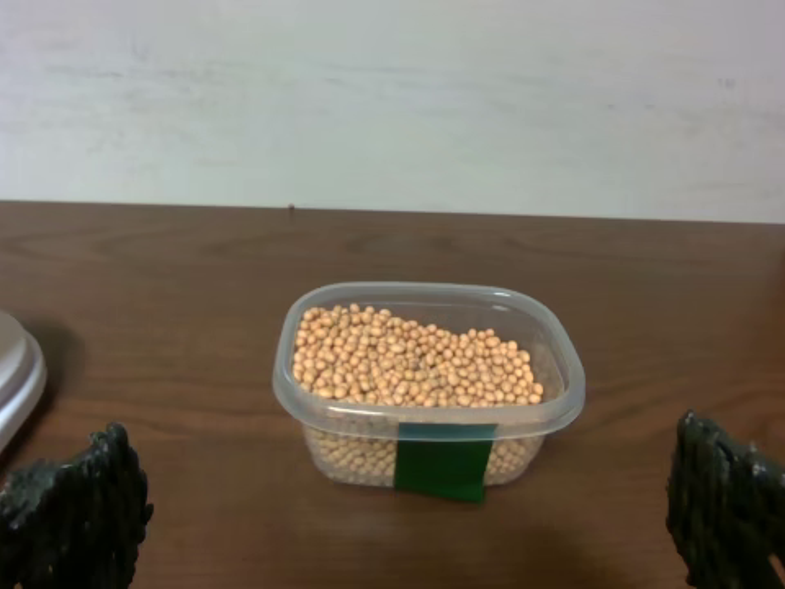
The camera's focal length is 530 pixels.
**Question:** Does the green label at (x=447, y=458) appear on the left or right relative to the tool tip?
**Answer:** right

**Question:** How far does the camera sit from the green label at (x=447, y=458) in millimetres?
**Answer:** 264

